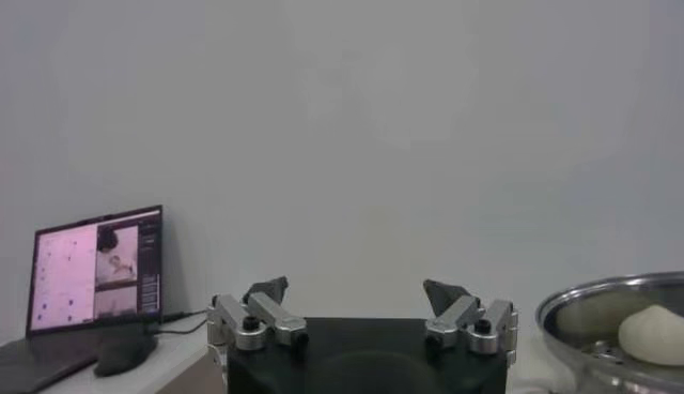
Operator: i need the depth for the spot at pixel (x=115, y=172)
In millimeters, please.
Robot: It's 860 mm away.
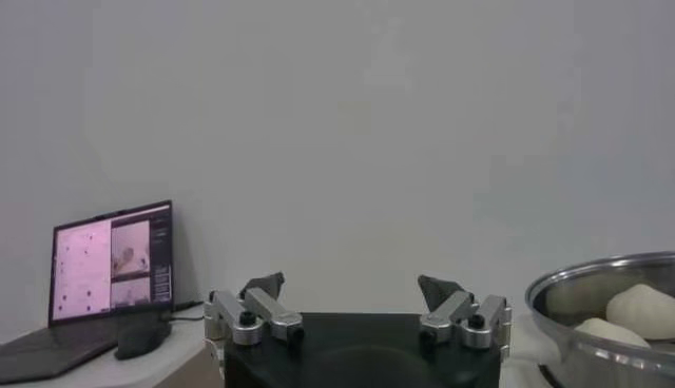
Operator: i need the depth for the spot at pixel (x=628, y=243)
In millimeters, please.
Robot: It's 593 mm away.
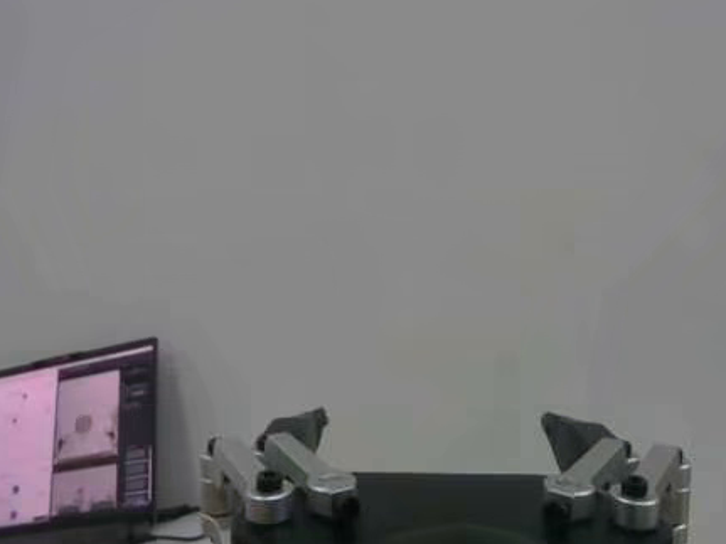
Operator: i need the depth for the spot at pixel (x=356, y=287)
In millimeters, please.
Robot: It's 759 mm away.
